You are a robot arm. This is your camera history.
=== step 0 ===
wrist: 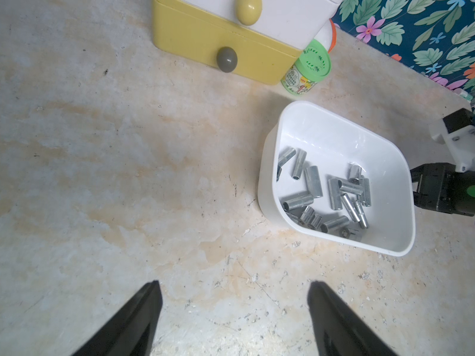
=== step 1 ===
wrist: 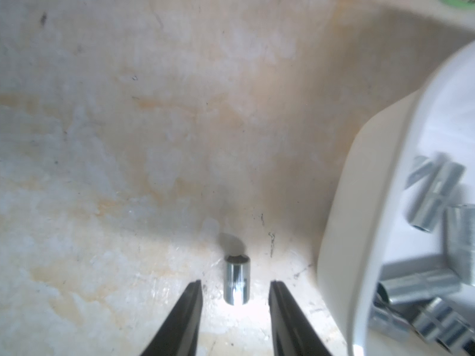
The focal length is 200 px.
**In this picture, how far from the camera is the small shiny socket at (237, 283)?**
Maybe 12.5 centimetres.

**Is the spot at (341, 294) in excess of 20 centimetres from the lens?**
No.

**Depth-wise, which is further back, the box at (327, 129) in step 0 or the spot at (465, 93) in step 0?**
I think the spot at (465, 93) in step 0.

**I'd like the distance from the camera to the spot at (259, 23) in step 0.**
Around 23.5 centimetres.

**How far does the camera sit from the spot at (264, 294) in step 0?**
Roughly 25.7 centimetres.

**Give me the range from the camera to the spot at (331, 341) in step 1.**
The spot at (331, 341) in step 1 sits about 14.1 centimetres away.

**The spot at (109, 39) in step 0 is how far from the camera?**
It's about 26.0 centimetres away.

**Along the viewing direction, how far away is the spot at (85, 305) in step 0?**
The depth is 19.3 centimetres.

